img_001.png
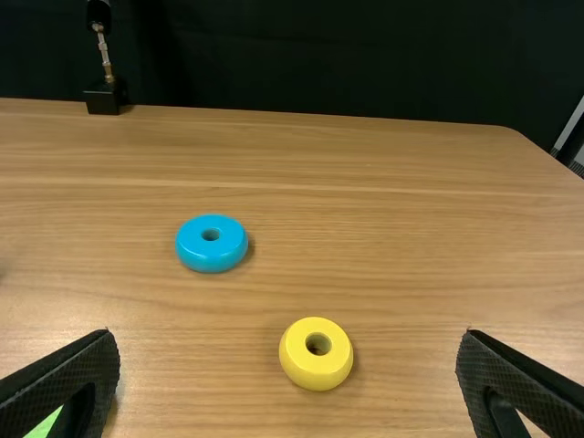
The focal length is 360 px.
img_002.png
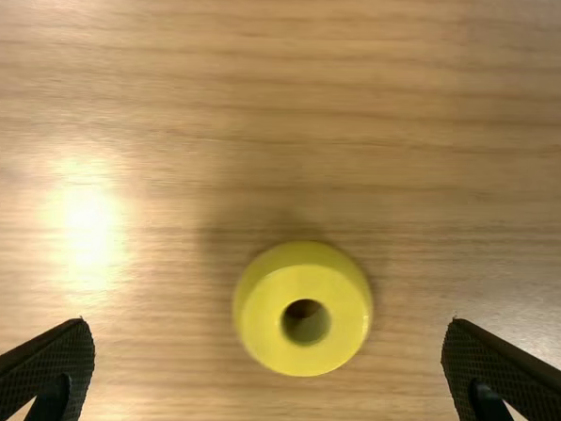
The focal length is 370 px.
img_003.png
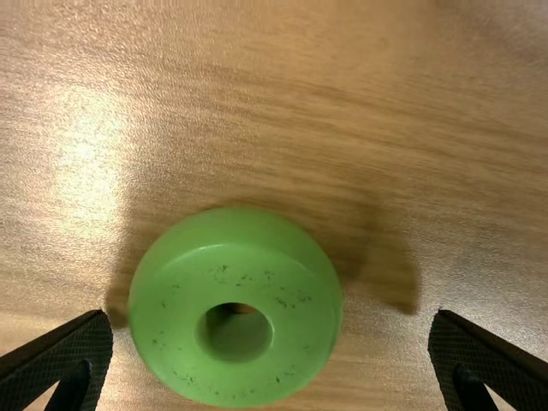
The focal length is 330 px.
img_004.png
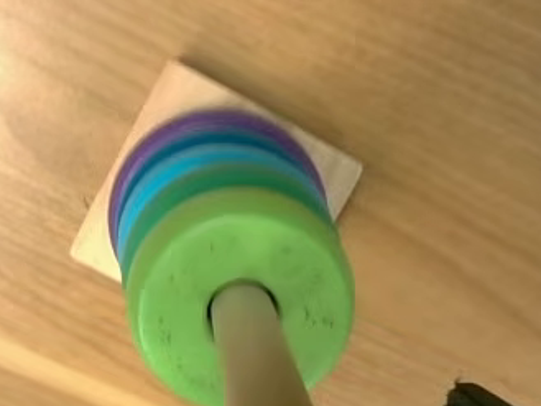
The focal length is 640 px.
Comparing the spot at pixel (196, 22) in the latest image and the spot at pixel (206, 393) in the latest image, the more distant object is the spot at pixel (196, 22) in the latest image.
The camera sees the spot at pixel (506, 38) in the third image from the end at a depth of 4.9 in.
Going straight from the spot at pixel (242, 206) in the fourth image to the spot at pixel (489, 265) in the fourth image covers 6.8 in.
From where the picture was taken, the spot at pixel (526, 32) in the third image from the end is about 4.8 in away.
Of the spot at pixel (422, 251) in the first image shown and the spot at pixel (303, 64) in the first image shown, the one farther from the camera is the spot at pixel (303, 64) in the first image shown.
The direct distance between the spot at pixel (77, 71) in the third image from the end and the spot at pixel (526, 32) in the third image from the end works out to 6.0 in.
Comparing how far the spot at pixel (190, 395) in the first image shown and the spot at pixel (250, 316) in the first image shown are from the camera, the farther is the spot at pixel (250, 316) in the first image shown.
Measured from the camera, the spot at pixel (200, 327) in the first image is 10.2 in away.
